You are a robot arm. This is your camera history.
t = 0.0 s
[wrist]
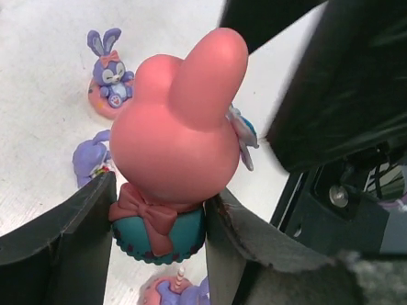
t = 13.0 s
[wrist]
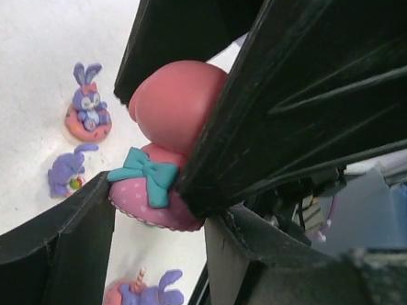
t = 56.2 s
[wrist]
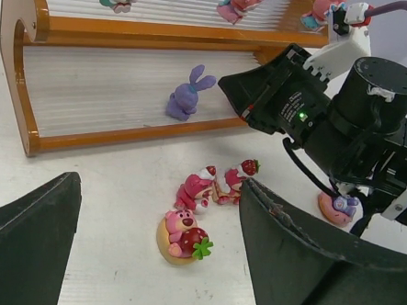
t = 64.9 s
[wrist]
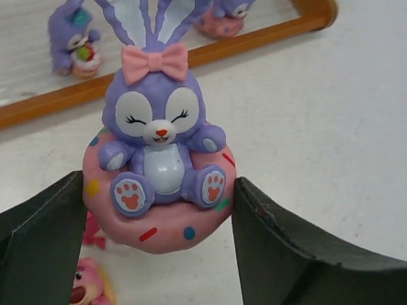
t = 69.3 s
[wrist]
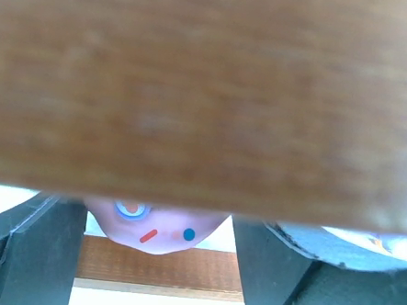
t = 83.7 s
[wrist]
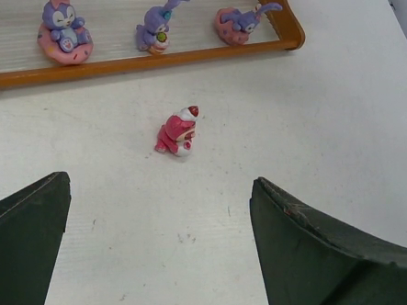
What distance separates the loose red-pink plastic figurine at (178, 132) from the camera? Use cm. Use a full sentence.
Looking through the camera, the loose red-pink plastic figurine at (178, 132) is about 39.9 cm away.
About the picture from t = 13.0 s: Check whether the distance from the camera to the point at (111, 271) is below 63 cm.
Yes.
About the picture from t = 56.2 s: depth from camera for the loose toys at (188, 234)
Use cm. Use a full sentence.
Measured from the camera, the loose toys at (188, 234) is 39.5 cm away.
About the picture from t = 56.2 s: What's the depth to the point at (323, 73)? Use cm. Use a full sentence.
The point at (323, 73) is at a depth of 40.5 cm.
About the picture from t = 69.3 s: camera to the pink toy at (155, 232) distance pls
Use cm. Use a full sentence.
The depth of the pink toy at (155, 232) is 12.5 cm.
